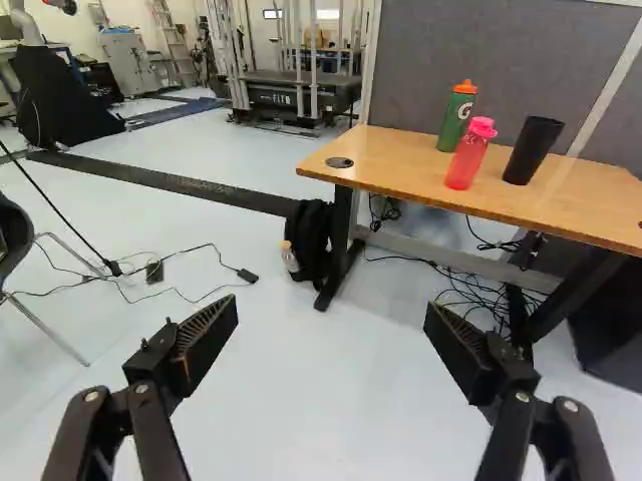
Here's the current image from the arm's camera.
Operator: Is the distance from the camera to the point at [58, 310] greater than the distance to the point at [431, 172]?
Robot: yes
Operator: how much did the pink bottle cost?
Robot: i can't tell its price from a photo.
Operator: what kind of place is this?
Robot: a lab or workshop space
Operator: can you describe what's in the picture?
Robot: a robot gripper faces a wooden-topped table holding a green bottle, a pink bottle and a black cup, with cables and a black bag on the pale floor and equipment in the background.
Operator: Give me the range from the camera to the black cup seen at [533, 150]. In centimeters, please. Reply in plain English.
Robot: Roughly 63.1 centimeters.
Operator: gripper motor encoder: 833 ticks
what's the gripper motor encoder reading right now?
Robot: 833 ticks
